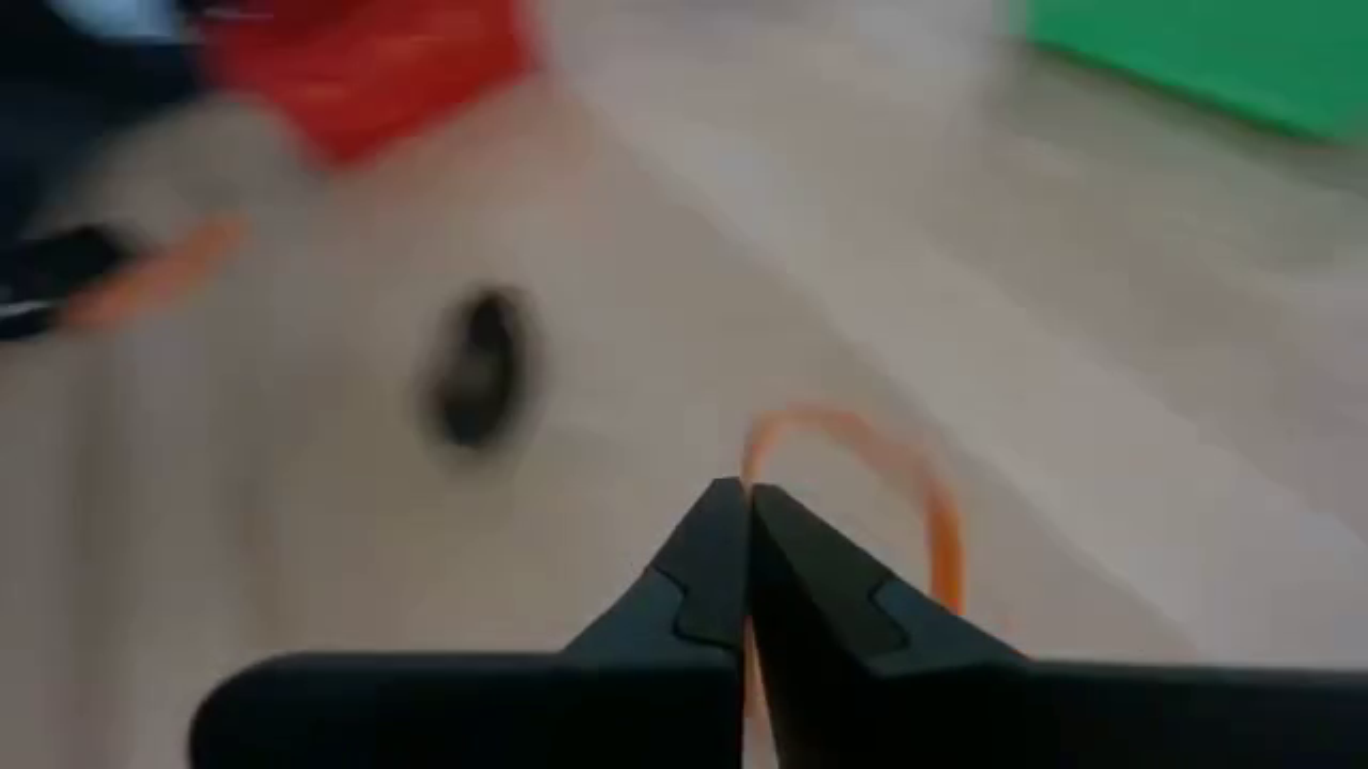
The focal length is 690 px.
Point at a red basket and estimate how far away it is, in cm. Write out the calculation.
Position in the image: (364, 65)
Edges: (221, 82), (503, 82)
Size in the image = 503 - 221 = 282 px
Real size ≈ 12.9 cm
Distance = focal length · real size / size in the image = 690 · 12.9 / 282 = 31.6 cm
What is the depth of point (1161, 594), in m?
0.151
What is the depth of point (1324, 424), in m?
0.165
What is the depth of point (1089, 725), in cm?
3.5
